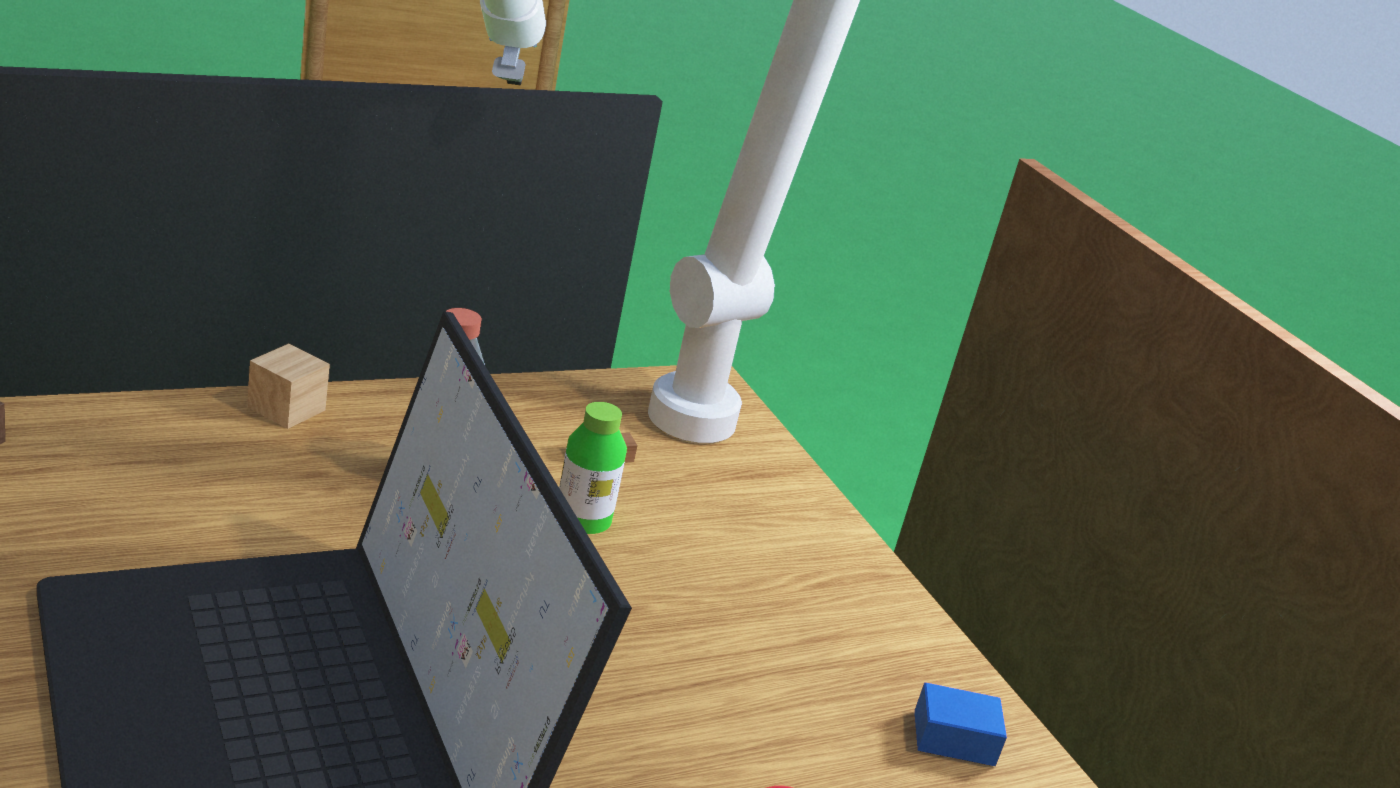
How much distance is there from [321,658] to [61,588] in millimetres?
191

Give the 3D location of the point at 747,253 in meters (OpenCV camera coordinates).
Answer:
(0.042, -0.125, 1.345)

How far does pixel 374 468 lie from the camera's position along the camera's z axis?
4.226 ft

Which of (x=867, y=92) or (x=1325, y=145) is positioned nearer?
(x=867, y=92)

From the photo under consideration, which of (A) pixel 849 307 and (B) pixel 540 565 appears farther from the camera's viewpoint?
(A) pixel 849 307

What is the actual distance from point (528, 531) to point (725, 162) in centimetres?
327.3

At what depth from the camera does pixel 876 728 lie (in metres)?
1.124

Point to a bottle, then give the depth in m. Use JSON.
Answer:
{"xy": [594, 467], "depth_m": 1.234}

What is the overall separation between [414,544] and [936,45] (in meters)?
4.941

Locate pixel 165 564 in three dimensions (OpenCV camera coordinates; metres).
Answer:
(-0.397, 0.127, 1.125)

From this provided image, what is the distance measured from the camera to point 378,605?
3.654 ft

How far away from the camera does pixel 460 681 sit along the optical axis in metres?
0.984

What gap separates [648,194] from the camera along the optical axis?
149.95 inches

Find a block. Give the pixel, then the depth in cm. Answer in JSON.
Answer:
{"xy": [959, 724], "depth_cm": 109.9}

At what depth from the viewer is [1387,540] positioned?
1242 millimetres

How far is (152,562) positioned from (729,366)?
548 millimetres

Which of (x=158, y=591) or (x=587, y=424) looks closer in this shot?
(x=158, y=591)

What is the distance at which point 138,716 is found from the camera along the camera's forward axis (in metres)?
0.970

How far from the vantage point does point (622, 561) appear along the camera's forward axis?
124.3 centimetres
